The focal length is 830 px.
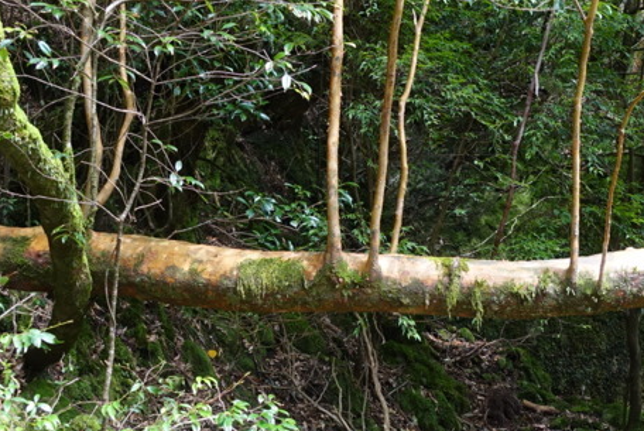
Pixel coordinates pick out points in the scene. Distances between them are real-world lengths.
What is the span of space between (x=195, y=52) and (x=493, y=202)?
3.69 metres

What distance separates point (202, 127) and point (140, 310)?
1.65 metres

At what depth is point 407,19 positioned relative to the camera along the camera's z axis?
6865 mm

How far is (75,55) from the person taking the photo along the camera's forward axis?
17.2ft

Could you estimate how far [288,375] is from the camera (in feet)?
23.6

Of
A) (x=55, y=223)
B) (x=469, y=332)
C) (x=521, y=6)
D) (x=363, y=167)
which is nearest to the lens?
(x=55, y=223)

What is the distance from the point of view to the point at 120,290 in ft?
17.0

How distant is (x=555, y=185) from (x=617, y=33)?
184cm

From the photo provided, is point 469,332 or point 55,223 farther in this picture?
point 469,332

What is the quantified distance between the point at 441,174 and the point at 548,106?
1227 millimetres

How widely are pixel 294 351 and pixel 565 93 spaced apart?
3.55 metres

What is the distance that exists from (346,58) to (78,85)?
2507mm

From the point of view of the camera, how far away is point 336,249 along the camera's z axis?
4604 millimetres

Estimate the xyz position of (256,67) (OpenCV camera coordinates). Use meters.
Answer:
(-0.44, -0.98, 5.67)

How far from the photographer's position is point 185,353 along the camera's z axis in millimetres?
6581

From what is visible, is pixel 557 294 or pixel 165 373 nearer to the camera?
pixel 557 294

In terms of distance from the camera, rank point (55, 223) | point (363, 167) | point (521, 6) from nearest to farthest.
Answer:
1. point (55, 223)
2. point (521, 6)
3. point (363, 167)

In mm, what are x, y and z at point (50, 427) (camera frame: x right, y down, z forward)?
(-994, 775, 2956)

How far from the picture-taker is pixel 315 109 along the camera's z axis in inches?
313

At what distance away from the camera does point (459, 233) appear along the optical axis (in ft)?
27.8

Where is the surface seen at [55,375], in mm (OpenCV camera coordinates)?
(-1779, 1069, 5437)

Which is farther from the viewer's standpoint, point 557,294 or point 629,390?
point 629,390

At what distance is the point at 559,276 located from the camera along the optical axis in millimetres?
4647
